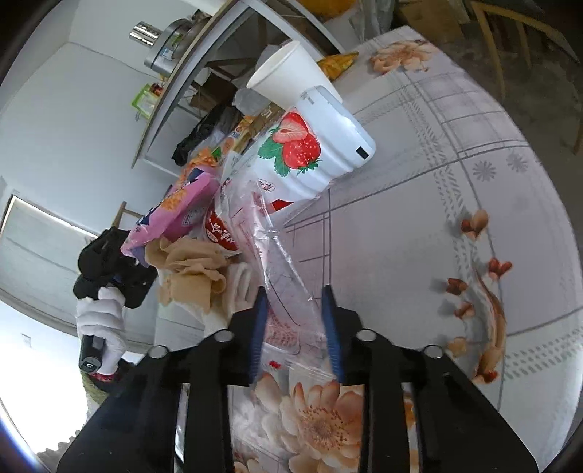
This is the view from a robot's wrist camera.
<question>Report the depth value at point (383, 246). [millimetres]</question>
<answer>approx. 100 millimetres</answer>
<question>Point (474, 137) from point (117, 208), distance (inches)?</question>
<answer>approx. 77.9 inches</answer>
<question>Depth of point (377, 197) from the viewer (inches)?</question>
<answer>approx. 4.4 inches</answer>
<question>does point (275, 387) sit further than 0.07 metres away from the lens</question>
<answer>yes</answer>
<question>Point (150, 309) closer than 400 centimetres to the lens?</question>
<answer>yes</answer>
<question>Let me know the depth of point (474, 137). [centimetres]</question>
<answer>approx. 7.9 centimetres</answer>
